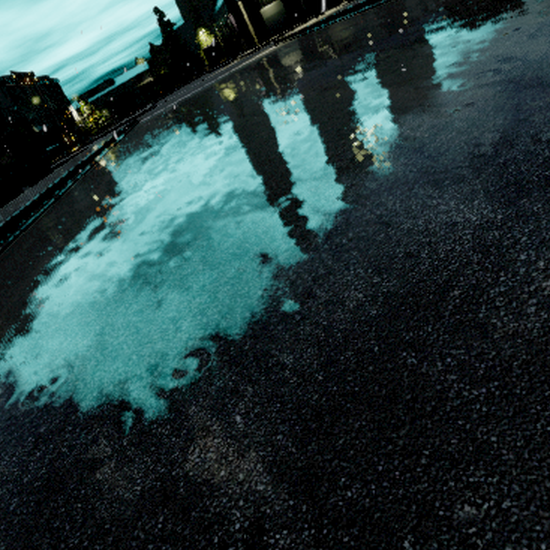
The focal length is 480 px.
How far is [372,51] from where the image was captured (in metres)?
7.15

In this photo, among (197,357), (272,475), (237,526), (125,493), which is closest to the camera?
(237,526)

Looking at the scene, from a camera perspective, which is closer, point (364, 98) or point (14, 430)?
point (14, 430)

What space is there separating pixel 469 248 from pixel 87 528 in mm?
1485

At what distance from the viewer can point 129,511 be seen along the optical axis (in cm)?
130

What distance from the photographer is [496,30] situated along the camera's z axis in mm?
4513

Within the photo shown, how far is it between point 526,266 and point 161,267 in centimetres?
205

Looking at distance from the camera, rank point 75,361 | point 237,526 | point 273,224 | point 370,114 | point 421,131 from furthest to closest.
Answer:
point 370,114, point 421,131, point 273,224, point 75,361, point 237,526

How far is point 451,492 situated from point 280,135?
14.1ft

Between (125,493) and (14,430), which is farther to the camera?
(14,430)

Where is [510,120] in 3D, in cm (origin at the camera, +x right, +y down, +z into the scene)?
(114, -77, 256)

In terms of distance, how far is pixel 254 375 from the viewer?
1.61m

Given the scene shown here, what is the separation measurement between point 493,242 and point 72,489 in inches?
62.6

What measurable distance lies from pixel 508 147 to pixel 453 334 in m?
1.27

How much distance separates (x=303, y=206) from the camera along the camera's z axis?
280 cm

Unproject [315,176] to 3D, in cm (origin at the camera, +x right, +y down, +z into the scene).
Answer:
(24, -65, 320)

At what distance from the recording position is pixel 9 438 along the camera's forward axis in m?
1.91

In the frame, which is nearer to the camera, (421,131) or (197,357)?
(197,357)

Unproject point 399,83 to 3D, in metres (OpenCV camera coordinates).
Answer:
(1.08, -1.73, 4.48)

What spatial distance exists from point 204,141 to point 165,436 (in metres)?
6.32

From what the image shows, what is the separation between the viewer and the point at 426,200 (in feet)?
7.19

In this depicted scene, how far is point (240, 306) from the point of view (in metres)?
2.07

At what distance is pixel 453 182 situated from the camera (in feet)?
7.32
